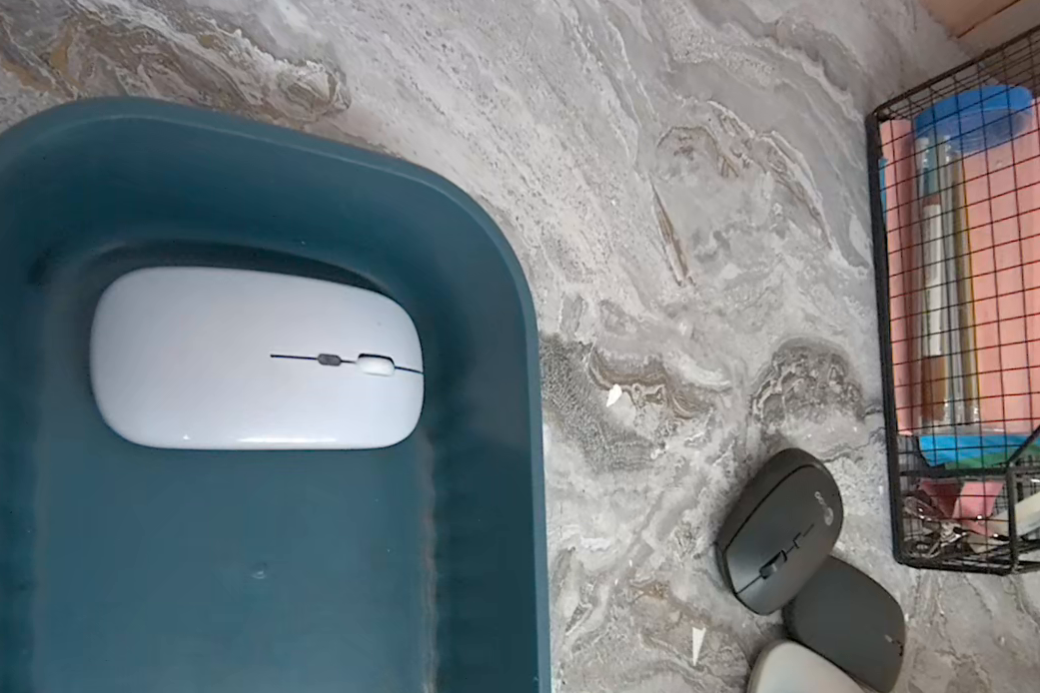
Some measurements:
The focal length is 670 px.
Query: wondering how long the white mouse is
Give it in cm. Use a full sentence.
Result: The longest visible dimension of the white mouse is 10.8 centimeters.
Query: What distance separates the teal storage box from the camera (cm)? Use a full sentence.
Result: Measured from the camera, the teal storage box is 23.7 centimeters away.
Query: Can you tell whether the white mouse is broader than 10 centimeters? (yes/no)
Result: no
